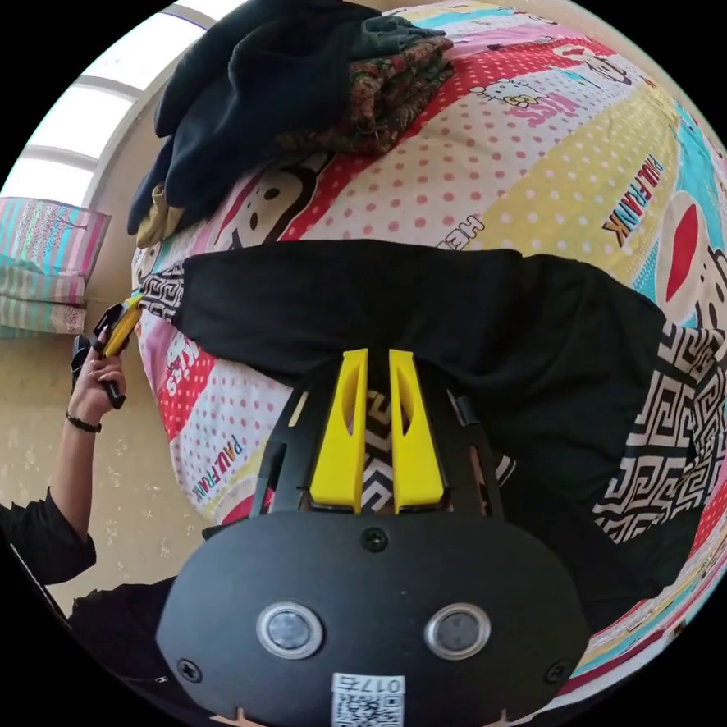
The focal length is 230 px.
1. From where this photo was taken, how far away is the spot at pixel (410, 338)? Reply in plain English.
The spot at pixel (410, 338) sits 128 mm from the camera.
2. How far is the spot at pixel (404, 185) from me, looking through this camera? Reply in plain English.
The camera sees the spot at pixel (404, 185) at a depth of 128 mm.
3. depth of the spot at pixel (561, 313)
Reply in plain English.
The scene depth at the spot at pixel (561, 313) is 91 mm.
4. What's the depth of the spot at pixel (450, 418) in this frame? Reply in plain English.
The distance between the lens and the spot at pixel (450, 418) is 80 mm.
5. Report the depth value at the spot at pixel (529, 482). Reply in plain English.
From where the picture was taken, the spot at pixel (529, 482) is about 99 mm away.
